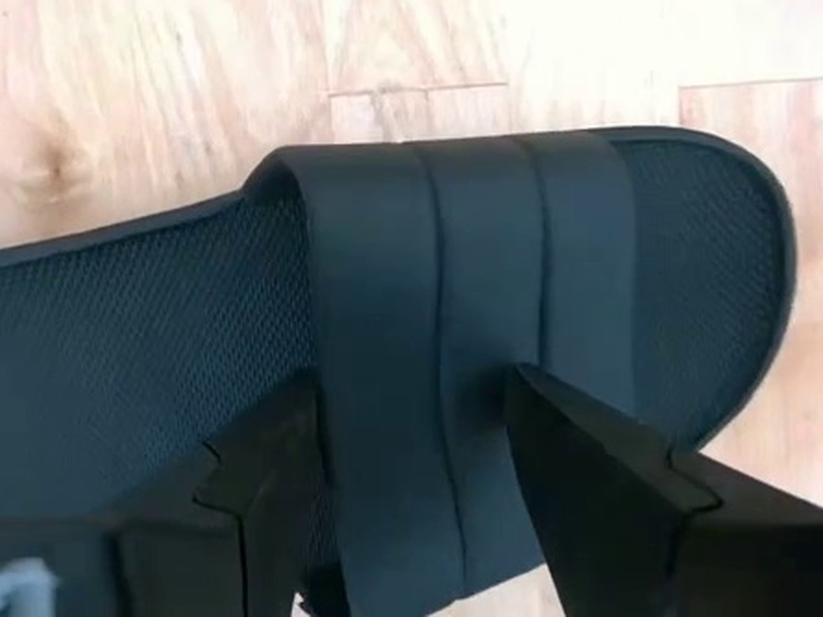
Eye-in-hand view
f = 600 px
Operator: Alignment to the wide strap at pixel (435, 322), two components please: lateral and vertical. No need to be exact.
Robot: Right: 0 cm, up: 1 cm
